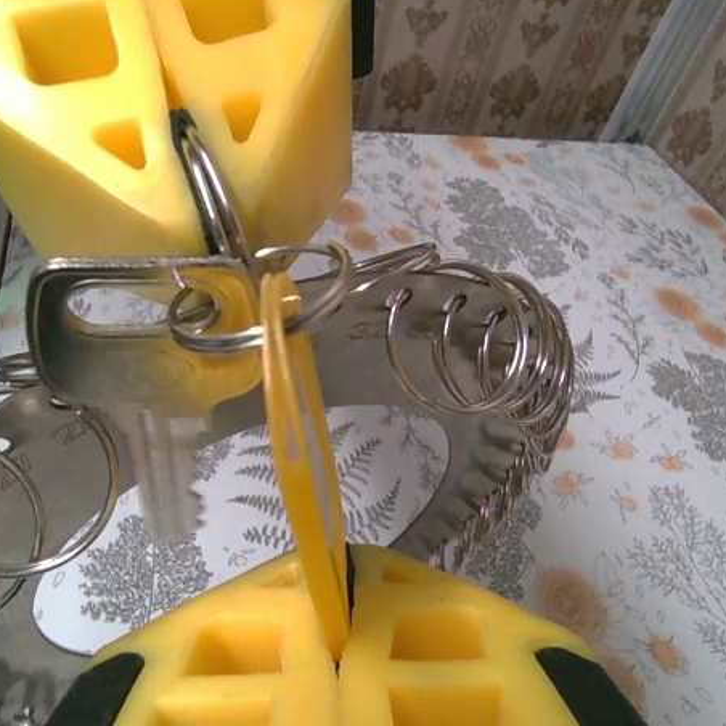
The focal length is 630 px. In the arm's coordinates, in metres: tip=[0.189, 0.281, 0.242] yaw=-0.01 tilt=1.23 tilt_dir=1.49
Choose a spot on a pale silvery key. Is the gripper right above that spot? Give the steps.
Pale silvery key: at (142, 365)
Where the gripper would land: below the picture
Error right in the picture ≈ -0.030 m
Error up in the picture ≈ 0.013 m
Picture right, in the arm's axes = (cos(yaw), sin(yaw)) = (cos(-0.01), sin(-0.01)) = (1.000, -0.010)
Picture up, in the arm's axes = (-sin(yaw), cos(yaw)) = (0.010, 1.000)
Move = error right × picture right + error up × picture up = -0.030 × (1.000, -0.010) + 0.013 × (0.010, 1.000) = (-0.030, 0.013) m
Goal = tip + move = (0.189, 0.281) + (-0.030, 0.013) = (0.159, 0.294) m
Distance to move = √((-0.030)² + 0.013²) = 0.033 m
Lined up (within 0.02 m)? 0.033 ≥ 0.02, so no
